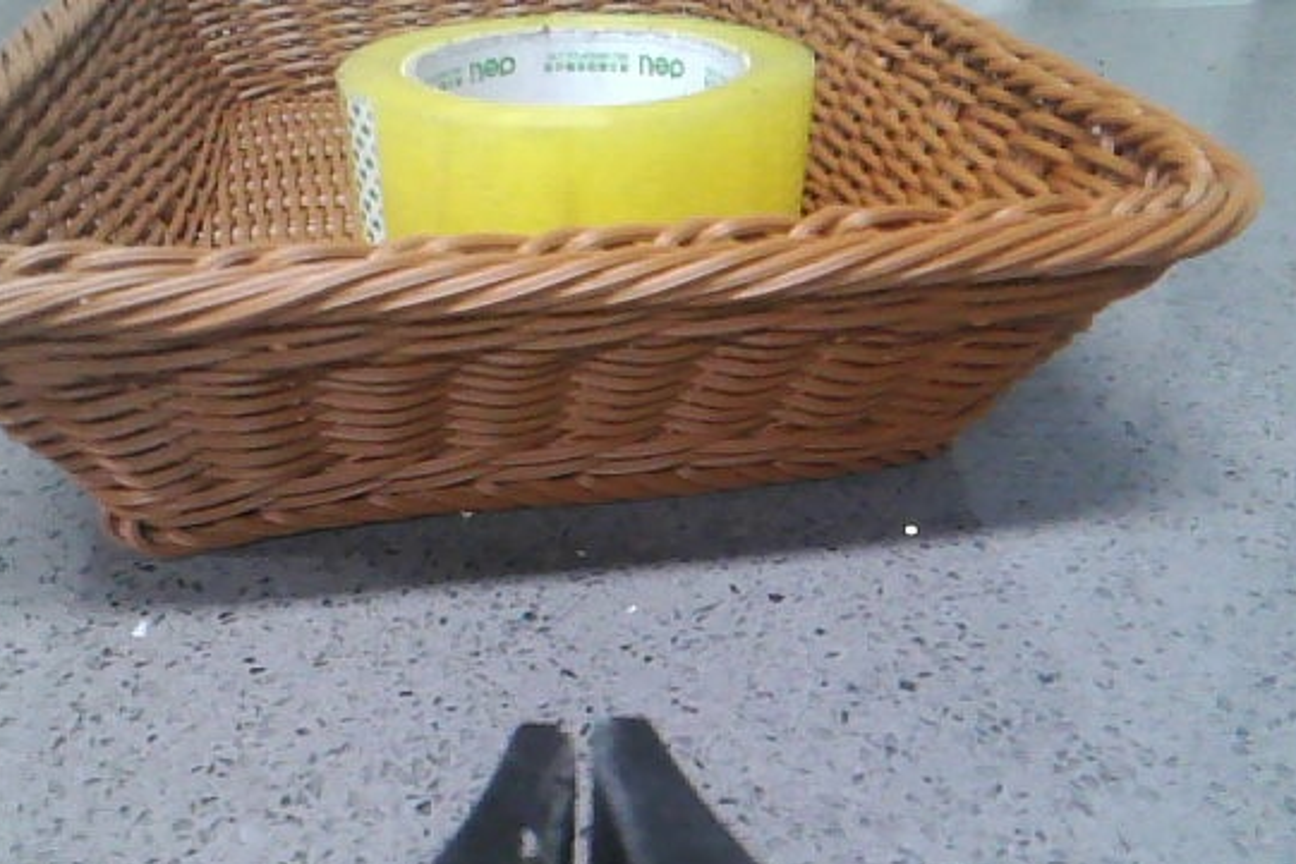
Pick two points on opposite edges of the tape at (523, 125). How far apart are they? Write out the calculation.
Actual size ~ 10.4 cm
Opposite edges: (352, 137), (810, 106)
Apparent size = sqrt((810 - 352)**2 + (137 - 106)**2) = 459 px
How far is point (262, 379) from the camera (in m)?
0.184
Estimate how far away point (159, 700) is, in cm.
19.6
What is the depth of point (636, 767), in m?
0.101
